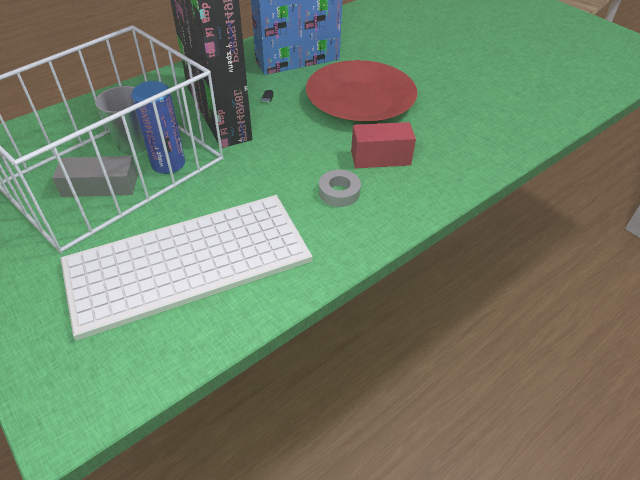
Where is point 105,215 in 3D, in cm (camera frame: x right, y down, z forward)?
(-30.7, -3.5, 75.8)

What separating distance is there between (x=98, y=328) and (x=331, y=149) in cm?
45.0

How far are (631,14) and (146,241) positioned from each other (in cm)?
286.9

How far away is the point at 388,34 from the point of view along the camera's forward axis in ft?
3.740

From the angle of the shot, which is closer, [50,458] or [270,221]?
[50,458]

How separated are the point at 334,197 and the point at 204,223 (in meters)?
0.187

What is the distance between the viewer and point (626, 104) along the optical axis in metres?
0.971

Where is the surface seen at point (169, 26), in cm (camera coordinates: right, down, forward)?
(-70.6, -100.1, 248.7)

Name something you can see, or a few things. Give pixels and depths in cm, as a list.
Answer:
- block (93, 177): 75.9 cm
- keyboard (179, 265): 67.6 cm

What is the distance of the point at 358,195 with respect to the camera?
78.3cm

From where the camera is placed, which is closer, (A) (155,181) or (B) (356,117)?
(A) (155,181)

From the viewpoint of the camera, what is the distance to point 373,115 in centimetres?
92.8

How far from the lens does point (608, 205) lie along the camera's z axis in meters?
1.705

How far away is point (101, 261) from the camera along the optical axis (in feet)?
2.226

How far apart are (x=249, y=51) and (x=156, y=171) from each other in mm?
399

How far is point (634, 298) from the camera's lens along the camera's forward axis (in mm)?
1455

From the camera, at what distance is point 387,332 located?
4.493 feet

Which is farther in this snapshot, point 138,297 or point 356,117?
point 356,117
